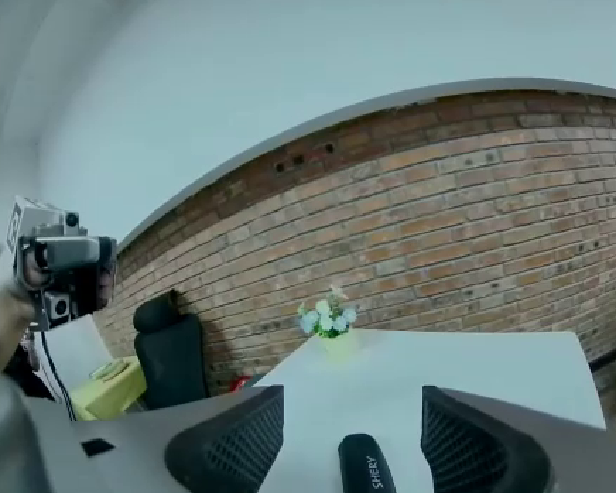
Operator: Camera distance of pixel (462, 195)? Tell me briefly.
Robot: The camera sees pixel (462, 195) at a depth of 24.3 inches.
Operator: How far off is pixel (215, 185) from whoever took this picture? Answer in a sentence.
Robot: The estimated depth of pixel (215, 185) from the camera is 35.9 inches.
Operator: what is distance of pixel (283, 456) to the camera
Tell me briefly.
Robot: By my estimate, pixel (283, 456) is 11.4 inches from the camera.
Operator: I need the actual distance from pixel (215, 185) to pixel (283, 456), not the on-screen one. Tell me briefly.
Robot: The 3D distance between pixel (215, 185) and pixel (283, 456) comes to 37.7 inches.
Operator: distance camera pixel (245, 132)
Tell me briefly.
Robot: Pixel (245, 132) appears at a camera distance of 26.8 inches.
